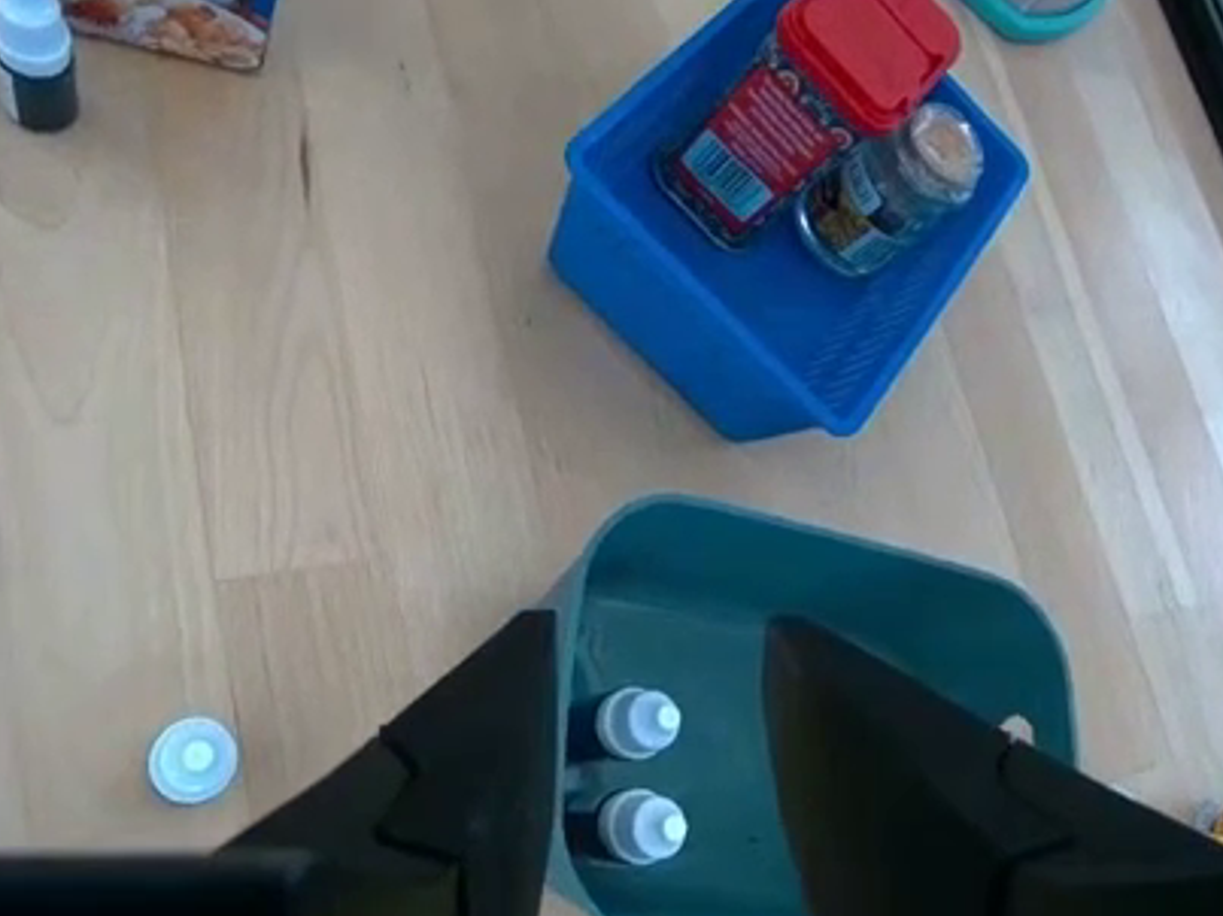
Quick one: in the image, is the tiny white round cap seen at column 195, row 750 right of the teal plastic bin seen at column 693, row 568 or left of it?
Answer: left
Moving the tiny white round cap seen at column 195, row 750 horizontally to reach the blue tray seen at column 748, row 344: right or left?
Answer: right
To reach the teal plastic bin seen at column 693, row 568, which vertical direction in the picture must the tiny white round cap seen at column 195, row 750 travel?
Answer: up
